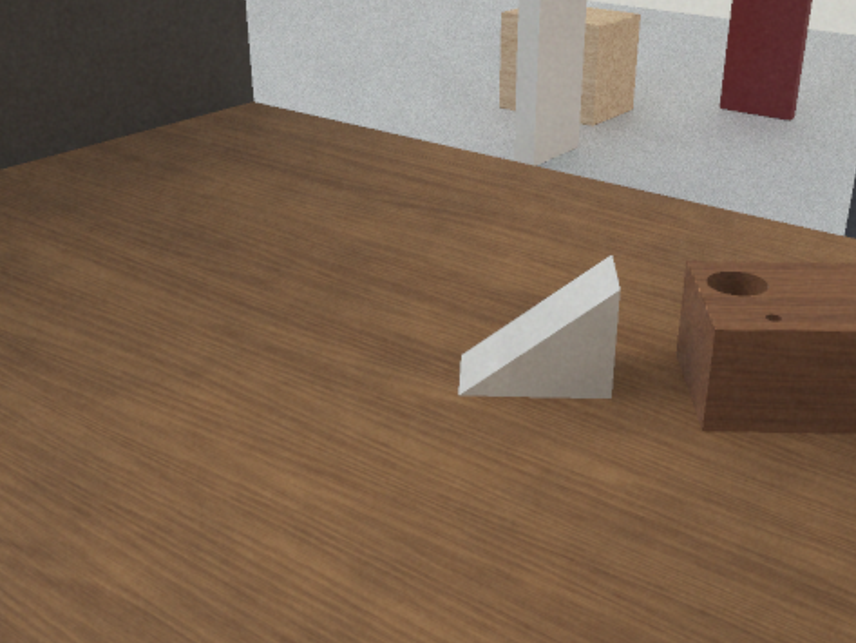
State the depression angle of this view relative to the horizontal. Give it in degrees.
26
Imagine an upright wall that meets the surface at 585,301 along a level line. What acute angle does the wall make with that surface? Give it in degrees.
53
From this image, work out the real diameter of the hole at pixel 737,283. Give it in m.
0.03
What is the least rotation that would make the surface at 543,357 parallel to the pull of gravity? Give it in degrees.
0
